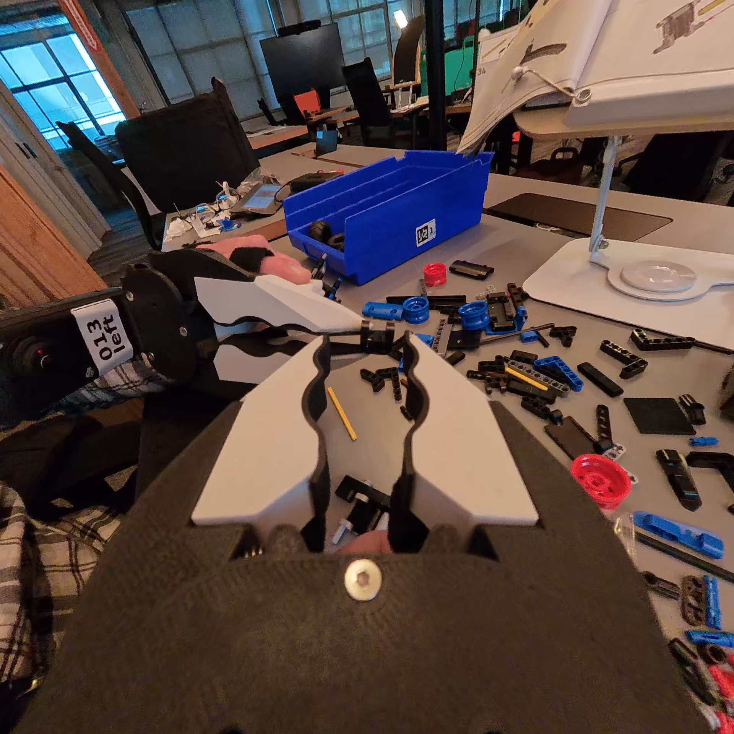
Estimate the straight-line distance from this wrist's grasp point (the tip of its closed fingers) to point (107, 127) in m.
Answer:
6.932

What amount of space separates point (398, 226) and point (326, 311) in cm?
34.4

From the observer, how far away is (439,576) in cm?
5.0

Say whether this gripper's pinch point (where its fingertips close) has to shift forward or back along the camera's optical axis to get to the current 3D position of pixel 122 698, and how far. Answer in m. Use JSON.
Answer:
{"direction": "back", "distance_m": 0.114}

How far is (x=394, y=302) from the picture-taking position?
1.336 feet

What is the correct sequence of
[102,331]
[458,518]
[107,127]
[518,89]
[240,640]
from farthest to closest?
[107,127]
[518,89]
[102,331]
[458,518]
[240,640]

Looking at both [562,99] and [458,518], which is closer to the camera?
[458,518]

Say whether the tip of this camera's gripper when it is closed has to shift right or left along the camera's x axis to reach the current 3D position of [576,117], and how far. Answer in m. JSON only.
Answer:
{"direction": "right", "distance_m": 0.179}

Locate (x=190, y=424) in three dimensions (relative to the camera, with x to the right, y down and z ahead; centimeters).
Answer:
(-17.2, 5.6, 30.1)

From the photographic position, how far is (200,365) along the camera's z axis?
0.648 ft

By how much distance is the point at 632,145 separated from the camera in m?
1.759

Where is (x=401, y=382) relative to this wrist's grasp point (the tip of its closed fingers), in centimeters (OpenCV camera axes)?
(3.4, 3.0, 15.6)

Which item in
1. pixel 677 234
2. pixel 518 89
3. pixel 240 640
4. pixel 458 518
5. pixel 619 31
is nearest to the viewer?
pixel 240 640

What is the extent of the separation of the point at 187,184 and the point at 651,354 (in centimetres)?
123.3

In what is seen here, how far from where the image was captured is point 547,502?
0.065 metres

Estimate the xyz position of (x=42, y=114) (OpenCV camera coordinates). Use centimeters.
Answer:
(-453.3, -352.4, 430.4)

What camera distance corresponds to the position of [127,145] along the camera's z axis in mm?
921

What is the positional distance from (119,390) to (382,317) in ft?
0.957

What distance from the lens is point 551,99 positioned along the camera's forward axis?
279mm

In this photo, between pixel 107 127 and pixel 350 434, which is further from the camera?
pixel 107 127

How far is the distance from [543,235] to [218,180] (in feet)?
3.244

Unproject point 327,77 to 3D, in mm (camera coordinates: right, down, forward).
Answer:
(-630, -4651, 4952)

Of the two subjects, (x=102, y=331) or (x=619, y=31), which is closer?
(x=102, y=331)

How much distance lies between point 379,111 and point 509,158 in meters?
1.045

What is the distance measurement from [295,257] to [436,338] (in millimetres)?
389

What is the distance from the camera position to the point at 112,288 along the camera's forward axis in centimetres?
19.5

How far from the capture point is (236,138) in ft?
3.080
